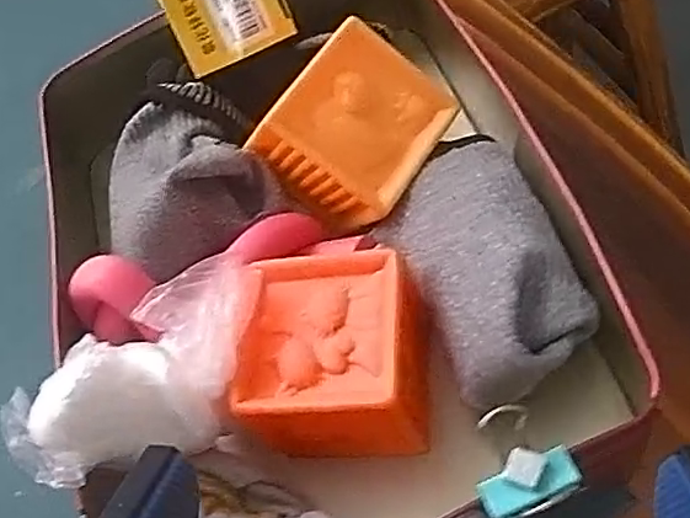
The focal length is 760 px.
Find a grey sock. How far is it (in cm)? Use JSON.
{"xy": [512, 309], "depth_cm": 21.4}
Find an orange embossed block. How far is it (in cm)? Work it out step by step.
Location: (348, 137)
Endpoints: (300, 197), (409, 61)
Span in pixels = sqrt((409 - 300)^2 + (197 - 61)^2) = 174 px
Physical span: about 6.3 cm
Depth = focal length * physical span / span in pixels = 760 * 6.3 / 174 = 27.5 cm
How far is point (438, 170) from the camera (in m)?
0.262
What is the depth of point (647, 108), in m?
1.022
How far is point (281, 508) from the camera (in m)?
0.231
